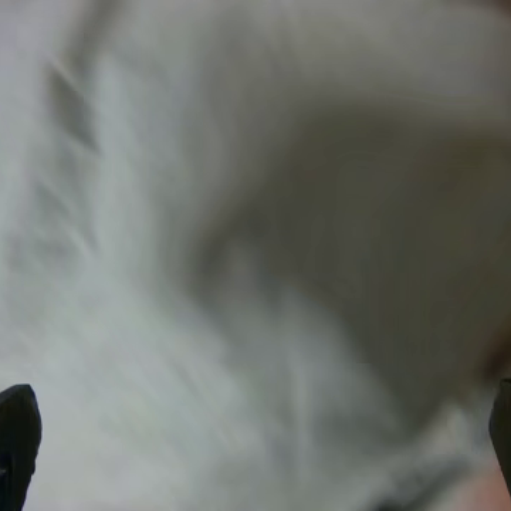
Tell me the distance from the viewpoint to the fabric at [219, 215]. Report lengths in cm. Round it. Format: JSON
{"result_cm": 16}
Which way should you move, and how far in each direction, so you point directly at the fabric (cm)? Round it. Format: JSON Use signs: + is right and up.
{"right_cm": -1, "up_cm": 2}
